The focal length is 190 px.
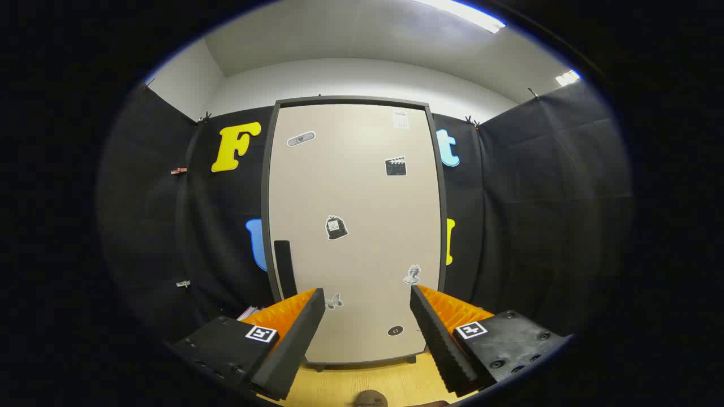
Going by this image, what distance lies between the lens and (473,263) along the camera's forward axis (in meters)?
0.925

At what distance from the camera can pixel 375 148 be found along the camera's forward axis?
1.178 ft

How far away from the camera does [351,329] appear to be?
336mm

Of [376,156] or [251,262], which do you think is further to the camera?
[251,262]

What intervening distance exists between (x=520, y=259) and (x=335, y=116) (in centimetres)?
103.4

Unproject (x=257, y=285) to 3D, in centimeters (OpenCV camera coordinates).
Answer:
(-52.0, 40.9, 70.4)

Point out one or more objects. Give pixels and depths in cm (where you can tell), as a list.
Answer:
- shoe cabinet (353, 226): 34.6 cm
- light wooden floor (362, 381)
- black vertical handle (284, 268): 30.7 cm

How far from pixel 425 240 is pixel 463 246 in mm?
721

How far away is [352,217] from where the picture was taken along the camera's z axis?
0.347 metres

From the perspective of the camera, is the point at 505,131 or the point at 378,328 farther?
the point at 505,131

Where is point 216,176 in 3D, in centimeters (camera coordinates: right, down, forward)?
(-76.9, -20.1, 70.2)

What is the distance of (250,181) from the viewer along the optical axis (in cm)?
75.2

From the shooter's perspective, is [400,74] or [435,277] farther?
[400,74]

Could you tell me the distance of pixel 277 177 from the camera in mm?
332

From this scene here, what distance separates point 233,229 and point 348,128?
2.464 ft

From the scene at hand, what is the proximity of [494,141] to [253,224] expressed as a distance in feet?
4.529

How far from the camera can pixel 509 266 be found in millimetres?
721

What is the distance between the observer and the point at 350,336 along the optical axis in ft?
1.098
